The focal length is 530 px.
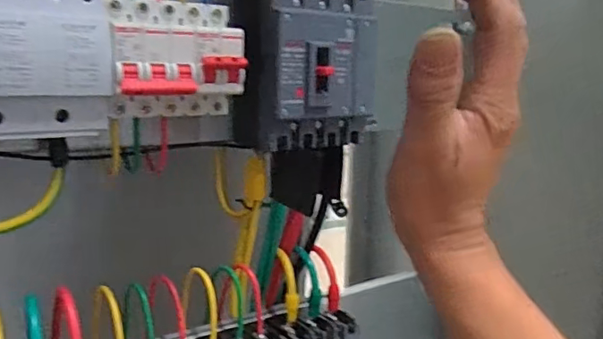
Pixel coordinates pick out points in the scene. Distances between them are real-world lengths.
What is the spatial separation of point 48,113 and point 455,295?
0.264 metres

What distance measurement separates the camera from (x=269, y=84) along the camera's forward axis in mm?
405

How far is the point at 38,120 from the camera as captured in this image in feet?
1.045

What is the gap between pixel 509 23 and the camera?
275mm

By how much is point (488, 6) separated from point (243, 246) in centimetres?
28.8

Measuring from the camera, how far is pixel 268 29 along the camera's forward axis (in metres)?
0.394

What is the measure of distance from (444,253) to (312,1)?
220 millimetres

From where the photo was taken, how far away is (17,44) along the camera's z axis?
0.290 m

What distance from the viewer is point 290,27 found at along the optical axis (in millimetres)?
392

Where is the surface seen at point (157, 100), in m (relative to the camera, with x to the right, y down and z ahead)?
(-0.099, -0.047, 0.363)

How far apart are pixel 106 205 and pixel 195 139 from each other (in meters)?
0.290

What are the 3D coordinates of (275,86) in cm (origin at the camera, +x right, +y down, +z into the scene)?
(-2.0, -6.3, 40.0)

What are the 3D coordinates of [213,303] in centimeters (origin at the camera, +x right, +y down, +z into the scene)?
(-7.3, 11.1, 43.6)

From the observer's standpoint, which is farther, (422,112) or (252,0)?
(252,0)

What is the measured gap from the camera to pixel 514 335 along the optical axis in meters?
0.294

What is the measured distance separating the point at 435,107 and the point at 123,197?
0.505m

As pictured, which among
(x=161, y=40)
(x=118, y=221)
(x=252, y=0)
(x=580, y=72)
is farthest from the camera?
(x=118, y=221)

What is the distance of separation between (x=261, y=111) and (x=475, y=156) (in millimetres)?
183

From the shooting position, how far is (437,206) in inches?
11.54

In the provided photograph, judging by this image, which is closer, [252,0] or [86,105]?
[86,105]

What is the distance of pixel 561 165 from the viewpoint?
0.595 meters

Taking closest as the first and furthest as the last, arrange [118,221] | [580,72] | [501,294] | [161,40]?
1. [501,294]
2. [161,40]
3. [580,72]
4. [118,221]

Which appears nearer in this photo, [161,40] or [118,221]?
[161,40]
